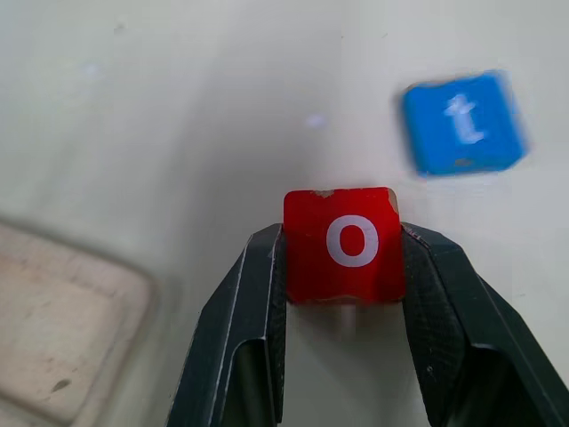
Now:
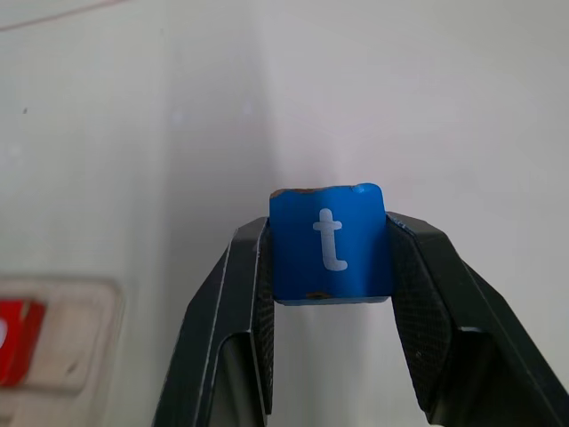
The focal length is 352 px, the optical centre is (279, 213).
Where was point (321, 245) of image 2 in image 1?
moved
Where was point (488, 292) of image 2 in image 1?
on the gripper
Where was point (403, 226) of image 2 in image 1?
on the gripper
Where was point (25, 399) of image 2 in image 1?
out of view
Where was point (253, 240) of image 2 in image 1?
on the gripper
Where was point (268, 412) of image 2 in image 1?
on the gripper
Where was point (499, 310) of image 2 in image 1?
on the gripper
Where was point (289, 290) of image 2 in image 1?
on the gripper
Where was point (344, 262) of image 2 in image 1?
moved
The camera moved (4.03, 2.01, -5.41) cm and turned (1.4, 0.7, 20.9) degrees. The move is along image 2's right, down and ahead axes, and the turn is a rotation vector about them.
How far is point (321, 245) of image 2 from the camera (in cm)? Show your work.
Match in image 1: it moved, so can't triangulate
Depth by eye ≈ 9.4 cm
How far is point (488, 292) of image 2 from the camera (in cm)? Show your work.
Match in image 1: it moves with the camera, so can't triangulate
Depth by eye ≈ 6.3 cm
